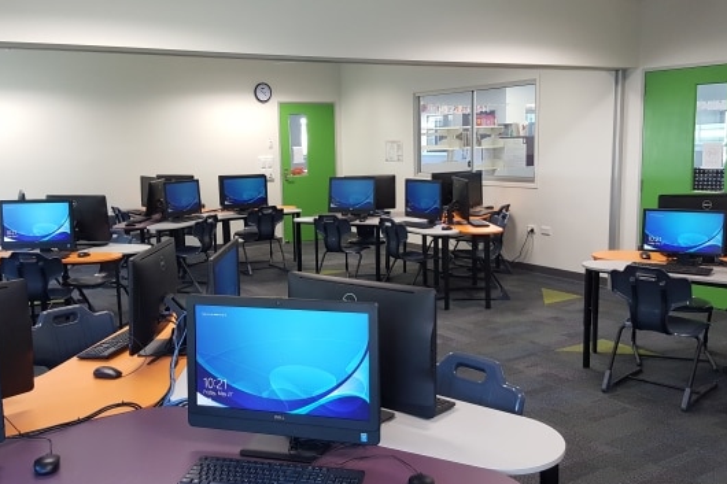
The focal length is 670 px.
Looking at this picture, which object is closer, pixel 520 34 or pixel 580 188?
pixel 520 34

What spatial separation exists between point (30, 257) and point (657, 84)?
5.84m

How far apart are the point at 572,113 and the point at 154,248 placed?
5758mm

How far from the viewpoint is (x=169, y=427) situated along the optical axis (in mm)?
2128

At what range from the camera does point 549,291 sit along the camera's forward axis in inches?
279

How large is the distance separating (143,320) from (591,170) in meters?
5.74

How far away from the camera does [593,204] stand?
7239mm

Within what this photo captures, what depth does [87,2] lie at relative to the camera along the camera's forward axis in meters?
4.39

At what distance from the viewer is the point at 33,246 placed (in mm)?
5522

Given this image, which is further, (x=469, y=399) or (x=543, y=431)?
(x=469, y=399)

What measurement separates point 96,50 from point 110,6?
34cm

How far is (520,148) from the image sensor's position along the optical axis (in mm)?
8190

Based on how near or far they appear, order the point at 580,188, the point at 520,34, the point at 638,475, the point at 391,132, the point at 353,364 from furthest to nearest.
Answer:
the point at 391,132, the point at 580,188, the point at 520,34, the point at 638,475, the point at 353,364

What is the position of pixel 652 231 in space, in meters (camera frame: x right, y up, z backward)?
(2.02, 0.08, -4.71)

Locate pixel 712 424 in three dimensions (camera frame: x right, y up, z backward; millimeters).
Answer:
(1978, -1034, -3816)

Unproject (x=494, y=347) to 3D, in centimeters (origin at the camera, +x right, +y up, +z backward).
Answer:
(102, -83, -526)

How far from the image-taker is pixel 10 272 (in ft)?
17.0

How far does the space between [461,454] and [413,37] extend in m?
4.29

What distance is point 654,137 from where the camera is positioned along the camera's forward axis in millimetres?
6599

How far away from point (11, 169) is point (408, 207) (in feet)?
17.0

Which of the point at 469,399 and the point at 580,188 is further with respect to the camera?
the point at 580,188

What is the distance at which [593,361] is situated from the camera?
16.1 feet

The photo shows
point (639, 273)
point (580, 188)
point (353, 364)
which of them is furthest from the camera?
point (580, 188)
